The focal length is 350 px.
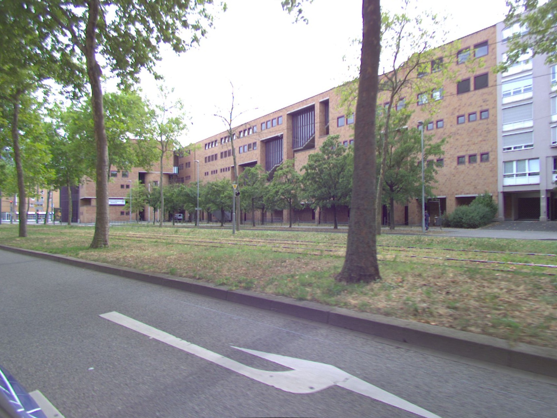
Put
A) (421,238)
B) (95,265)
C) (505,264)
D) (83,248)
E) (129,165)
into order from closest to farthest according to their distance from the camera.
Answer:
(505,264)
(95,265)
(83,248)
(421,238)
(129,165)

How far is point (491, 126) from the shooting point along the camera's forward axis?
3578 centimetres

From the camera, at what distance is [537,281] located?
19.6 feet

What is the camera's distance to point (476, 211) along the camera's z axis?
33.7 metres

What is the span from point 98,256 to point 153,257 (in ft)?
5.56

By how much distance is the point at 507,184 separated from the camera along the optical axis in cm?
3479

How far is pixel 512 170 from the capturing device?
3448cm

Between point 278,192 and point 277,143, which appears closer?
point 278,192

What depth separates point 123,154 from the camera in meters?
39.3

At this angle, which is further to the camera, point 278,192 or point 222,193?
point 222,193

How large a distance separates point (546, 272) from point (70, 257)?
1308 centimetres

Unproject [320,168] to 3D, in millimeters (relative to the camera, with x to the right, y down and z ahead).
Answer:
(3953, -3748, 32587)

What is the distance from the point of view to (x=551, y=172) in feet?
105

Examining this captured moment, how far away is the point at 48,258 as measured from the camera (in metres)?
11.5

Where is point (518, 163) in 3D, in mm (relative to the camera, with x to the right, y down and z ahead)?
(23668, -4313, 34065)

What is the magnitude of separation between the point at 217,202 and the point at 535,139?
33743 millimetres

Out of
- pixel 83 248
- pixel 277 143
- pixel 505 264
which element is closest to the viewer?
pixel 505 264

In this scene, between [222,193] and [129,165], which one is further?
[222,193]

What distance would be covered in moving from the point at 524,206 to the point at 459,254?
116 feet

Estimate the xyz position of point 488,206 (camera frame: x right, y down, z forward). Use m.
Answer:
(20.71, -0.27, 34.19)

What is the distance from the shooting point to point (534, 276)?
664 cm

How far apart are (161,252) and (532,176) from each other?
117ft

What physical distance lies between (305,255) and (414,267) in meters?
4.22
